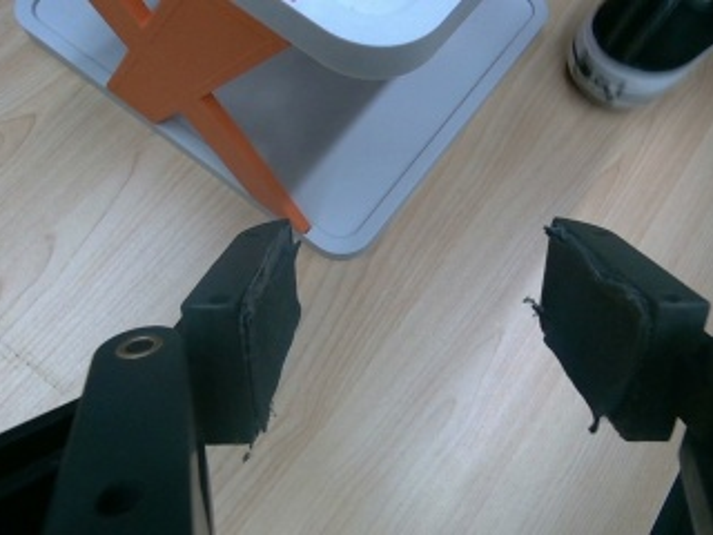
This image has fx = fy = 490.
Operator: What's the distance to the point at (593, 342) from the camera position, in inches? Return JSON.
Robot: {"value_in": 3.4}
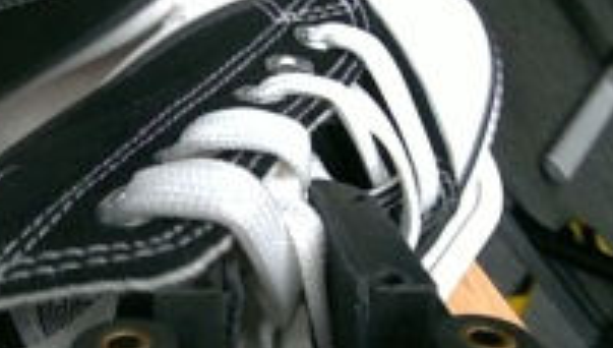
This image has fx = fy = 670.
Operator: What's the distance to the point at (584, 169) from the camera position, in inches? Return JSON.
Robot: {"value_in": 65.9}
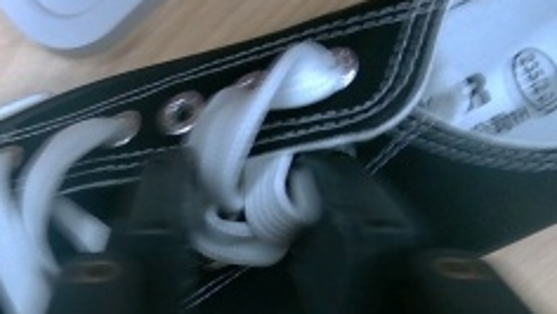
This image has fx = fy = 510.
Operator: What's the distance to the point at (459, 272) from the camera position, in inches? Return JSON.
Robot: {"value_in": 3.1}
